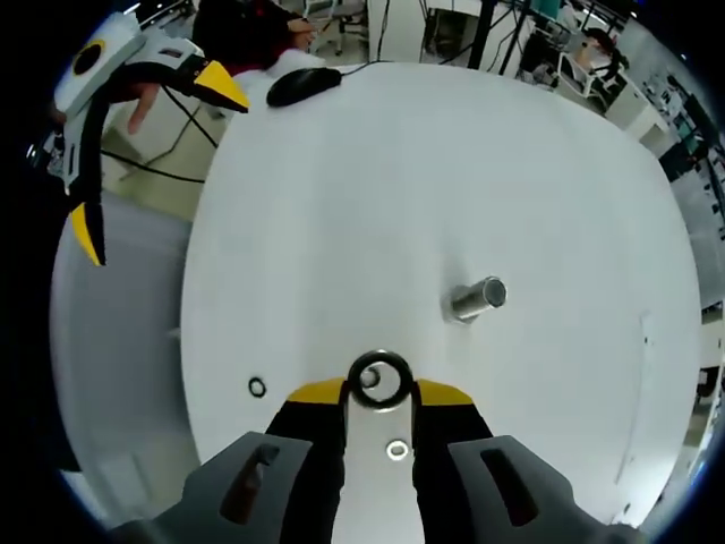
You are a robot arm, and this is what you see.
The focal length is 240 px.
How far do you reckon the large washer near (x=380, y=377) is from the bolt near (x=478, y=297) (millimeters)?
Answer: Estimated: 98 mm.
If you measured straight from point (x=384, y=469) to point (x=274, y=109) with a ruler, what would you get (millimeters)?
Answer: I'd say 435 mm.
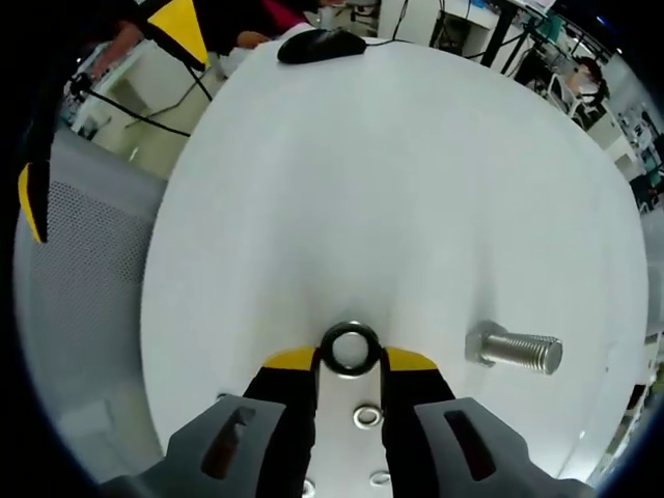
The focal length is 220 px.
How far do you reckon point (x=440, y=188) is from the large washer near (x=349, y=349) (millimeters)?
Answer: Estimated: 126 mm.
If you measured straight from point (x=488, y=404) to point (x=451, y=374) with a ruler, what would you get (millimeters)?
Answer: I'd say 51 mm.
